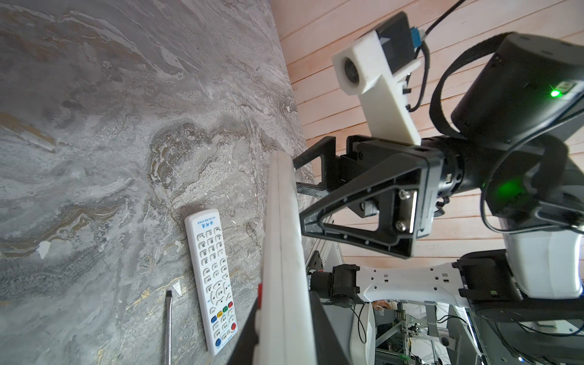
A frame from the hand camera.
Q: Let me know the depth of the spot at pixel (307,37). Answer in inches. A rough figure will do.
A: 25
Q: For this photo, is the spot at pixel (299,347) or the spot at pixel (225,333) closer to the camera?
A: spot at pixel (299,347)
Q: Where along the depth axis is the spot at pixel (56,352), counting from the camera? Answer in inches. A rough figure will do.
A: 7
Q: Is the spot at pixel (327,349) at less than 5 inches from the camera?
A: Yes.
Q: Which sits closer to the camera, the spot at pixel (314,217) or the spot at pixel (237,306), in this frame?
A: spot at pixel (314,217)
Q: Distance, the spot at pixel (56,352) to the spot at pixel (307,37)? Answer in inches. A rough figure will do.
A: 31
